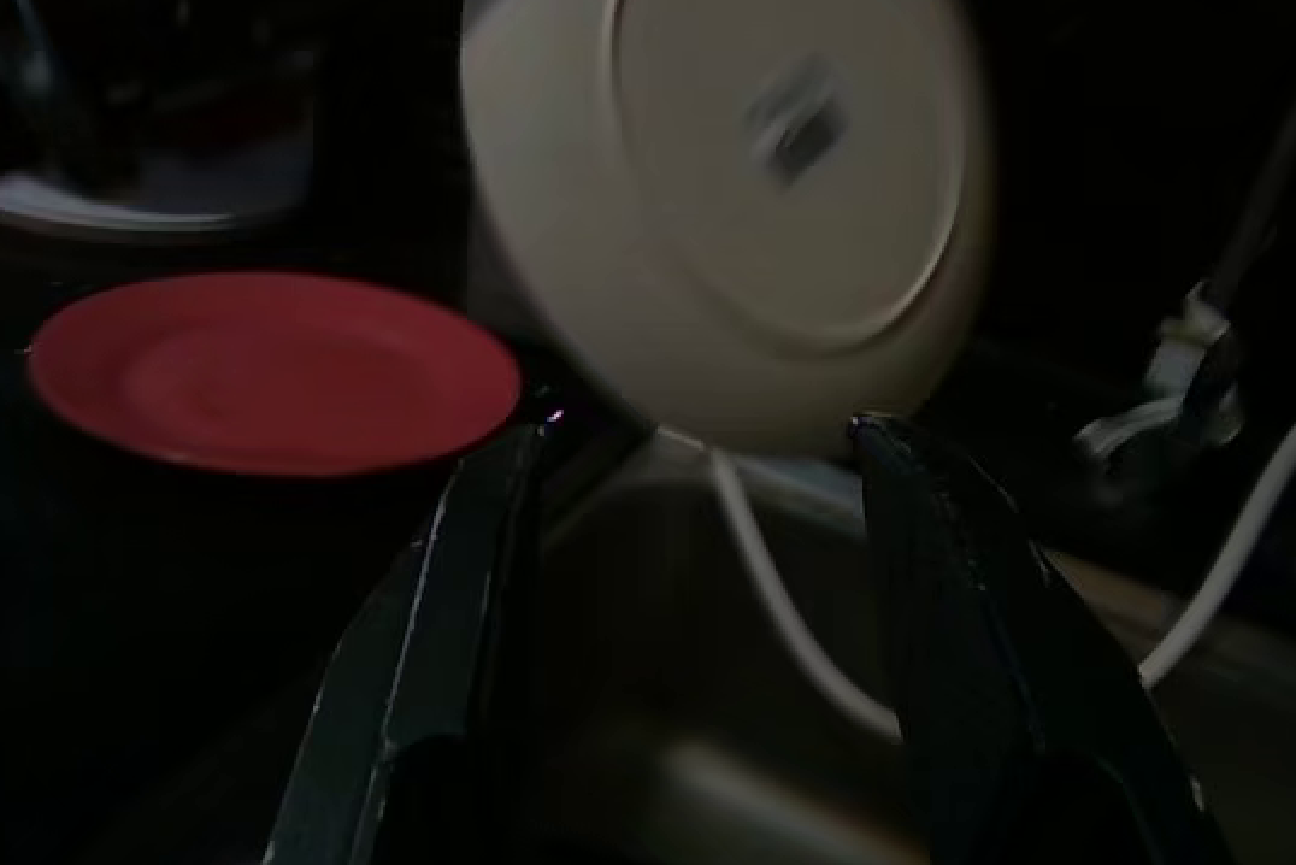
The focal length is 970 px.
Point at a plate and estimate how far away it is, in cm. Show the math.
Location: (275, 374)
Opposite edges: (30, 374), (516, 374)
Apparent size = 516 - 30 = 486 px
True size ≈ 21.5 cm
Distance from the camera = focal length * true size / apparent size = 970 * 21.5 / 486 = 42.9 cm
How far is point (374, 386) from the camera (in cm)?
48.3
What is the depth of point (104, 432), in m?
0.384
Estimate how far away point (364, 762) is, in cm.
6.5
